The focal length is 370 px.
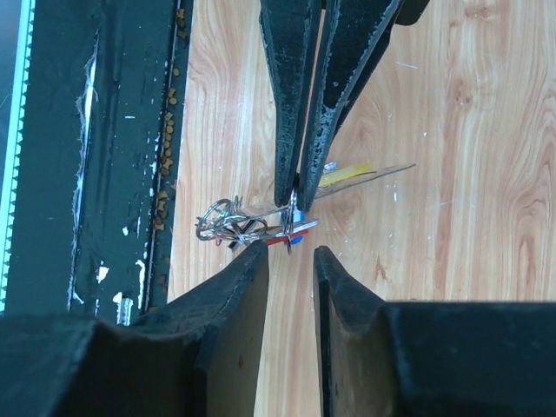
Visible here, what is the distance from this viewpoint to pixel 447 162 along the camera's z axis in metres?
0.365

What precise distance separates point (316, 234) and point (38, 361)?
1.096 feet

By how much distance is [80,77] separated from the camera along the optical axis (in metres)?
0.346

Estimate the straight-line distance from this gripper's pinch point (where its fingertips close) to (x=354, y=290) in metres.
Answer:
0.058

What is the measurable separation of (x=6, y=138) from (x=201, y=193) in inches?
6.91

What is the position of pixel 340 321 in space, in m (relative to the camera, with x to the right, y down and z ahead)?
(0.012, 0.021, 0.068)

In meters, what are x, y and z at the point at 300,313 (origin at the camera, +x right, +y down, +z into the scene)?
(0.022, 0.102, 0.362)

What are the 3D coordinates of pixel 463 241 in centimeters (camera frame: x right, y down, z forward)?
(19.0, 3.3, 36.8)

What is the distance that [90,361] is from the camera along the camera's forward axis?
0.124 ft

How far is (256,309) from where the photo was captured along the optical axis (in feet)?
0.412

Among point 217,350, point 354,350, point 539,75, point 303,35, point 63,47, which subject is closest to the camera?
point 354,350

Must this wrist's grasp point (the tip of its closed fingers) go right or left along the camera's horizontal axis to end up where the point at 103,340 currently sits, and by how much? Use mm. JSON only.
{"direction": "left", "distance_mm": 23}

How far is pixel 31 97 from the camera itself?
34.5 centimetres

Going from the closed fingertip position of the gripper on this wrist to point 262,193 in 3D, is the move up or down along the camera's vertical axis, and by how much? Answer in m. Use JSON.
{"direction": "up", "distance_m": 0.032}

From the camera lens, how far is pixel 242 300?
3.82 inches

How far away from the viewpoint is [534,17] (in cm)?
36.6

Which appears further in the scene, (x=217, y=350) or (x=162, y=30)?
(x=162, y=30)

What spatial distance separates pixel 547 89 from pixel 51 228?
0.507 m

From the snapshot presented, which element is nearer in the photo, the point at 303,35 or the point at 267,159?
the point at 303,35

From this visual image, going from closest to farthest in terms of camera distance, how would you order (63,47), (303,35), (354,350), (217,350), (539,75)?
(354,350)
(217,350)
(303,35)
(63,47)
(539,75)

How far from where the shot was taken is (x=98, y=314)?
13.94 inches

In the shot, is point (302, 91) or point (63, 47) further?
point (63, 47)

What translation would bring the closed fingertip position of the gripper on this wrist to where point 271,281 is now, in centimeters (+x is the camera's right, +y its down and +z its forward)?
(-1.0, 5.3, 21.2)

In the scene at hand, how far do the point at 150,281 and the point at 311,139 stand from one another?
11.54 inches

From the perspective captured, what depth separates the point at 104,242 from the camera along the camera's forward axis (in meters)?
0.353

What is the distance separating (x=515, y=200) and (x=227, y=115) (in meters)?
0.306
